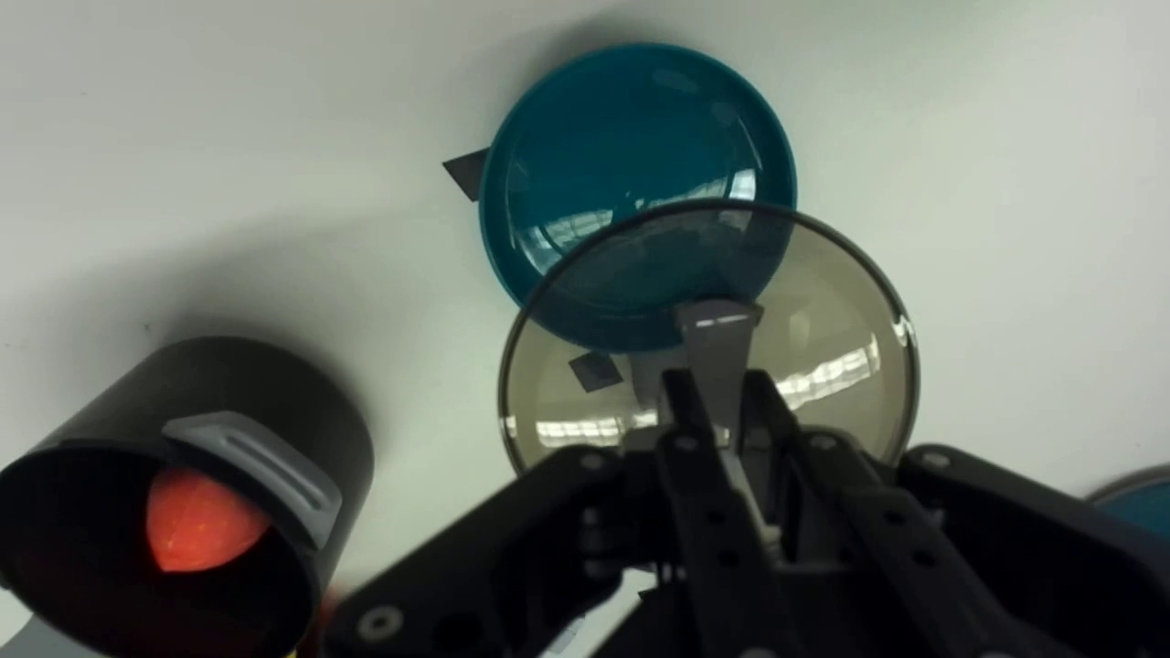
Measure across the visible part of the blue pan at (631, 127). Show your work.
Physical span ≈ 10.6 cm
Edge pixels: (480, 205), (766, 103)
Span in the image = √((766 - 480)² + (205 - 103)²) = 304 px
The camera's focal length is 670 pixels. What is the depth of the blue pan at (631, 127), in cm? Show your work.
Depth = focal length × physical span / span in the image = 670 × 10.6 / 304 = 23.4 cm
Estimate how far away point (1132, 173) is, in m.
0.267
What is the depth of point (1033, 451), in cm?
33.2
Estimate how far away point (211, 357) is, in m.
0.257
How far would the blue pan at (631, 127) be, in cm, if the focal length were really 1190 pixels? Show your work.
Depth = focal length × physical span / span in the image = 1190 × 10.6 / 304 = 41.5 cm
